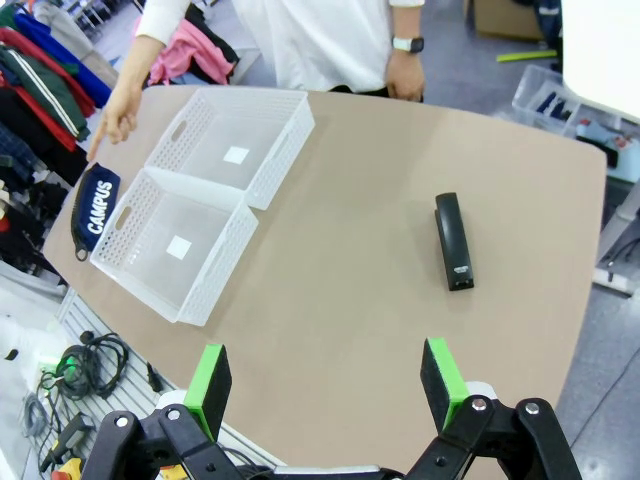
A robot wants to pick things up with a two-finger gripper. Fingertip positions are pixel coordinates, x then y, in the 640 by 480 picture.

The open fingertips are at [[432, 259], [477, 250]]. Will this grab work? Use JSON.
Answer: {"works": true}

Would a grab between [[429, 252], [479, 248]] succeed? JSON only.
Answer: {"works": true}

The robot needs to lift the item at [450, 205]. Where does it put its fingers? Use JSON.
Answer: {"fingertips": [[434, 248], [472, 240]]}

